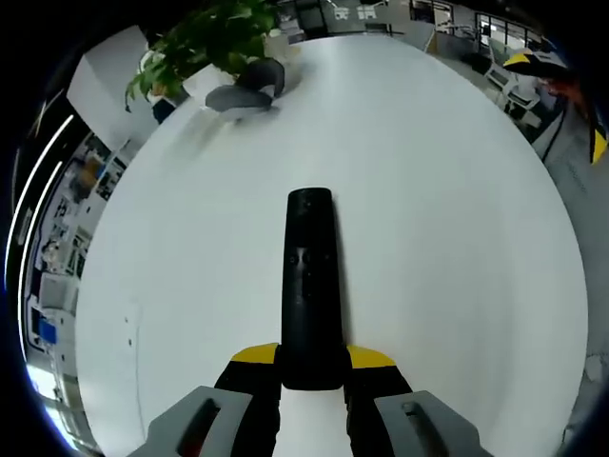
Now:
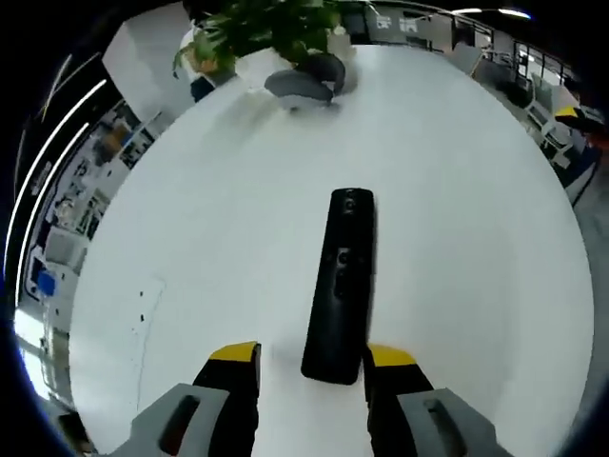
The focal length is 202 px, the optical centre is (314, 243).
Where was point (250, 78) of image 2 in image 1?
[199, 96]
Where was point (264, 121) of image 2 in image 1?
[214, 137]
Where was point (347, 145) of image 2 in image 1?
[286, 146]
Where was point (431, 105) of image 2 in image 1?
[375, 88]
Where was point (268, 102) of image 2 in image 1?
[216, 117]
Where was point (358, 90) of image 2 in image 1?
[301, 89]
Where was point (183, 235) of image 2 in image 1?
[153, 259]
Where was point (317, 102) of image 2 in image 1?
[257, 109]
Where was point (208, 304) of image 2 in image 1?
[179, 318]
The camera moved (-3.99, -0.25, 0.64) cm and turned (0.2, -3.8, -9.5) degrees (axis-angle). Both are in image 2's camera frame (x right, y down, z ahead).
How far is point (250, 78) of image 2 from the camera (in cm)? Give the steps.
Match in image 1: (199, 96)
Lens distortion: too large to triangulate
Depth ≈ 36.0 cm
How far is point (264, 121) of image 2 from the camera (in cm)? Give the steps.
Match in image 1: (214, 137)
Lens distortion: too large to triangulate
Depth ≈ 30.6 cm
